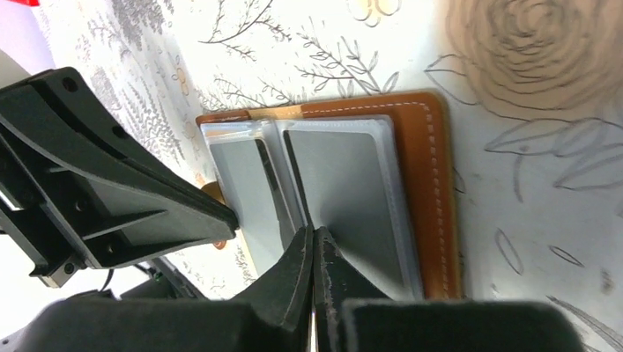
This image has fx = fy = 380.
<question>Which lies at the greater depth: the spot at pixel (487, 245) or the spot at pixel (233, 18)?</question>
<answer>the spot at pixel (233, 18)</answer>
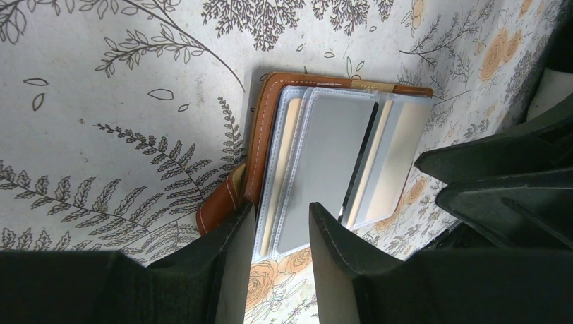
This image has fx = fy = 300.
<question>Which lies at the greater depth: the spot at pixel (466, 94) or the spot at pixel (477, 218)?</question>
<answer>the spot at pixel (466, 94)</answer>
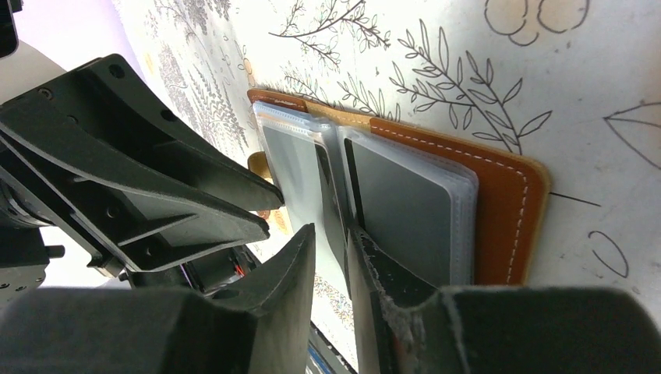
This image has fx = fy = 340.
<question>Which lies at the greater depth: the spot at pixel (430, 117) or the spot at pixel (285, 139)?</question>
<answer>the spot at pixel (285, 139)</answer>
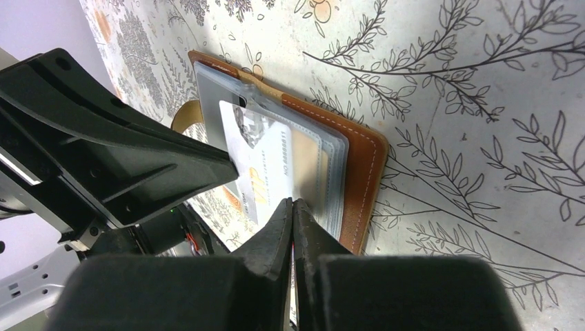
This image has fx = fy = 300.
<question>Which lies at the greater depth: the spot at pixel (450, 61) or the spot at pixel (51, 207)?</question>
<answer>the spot at pixel (51, 207)</answer>
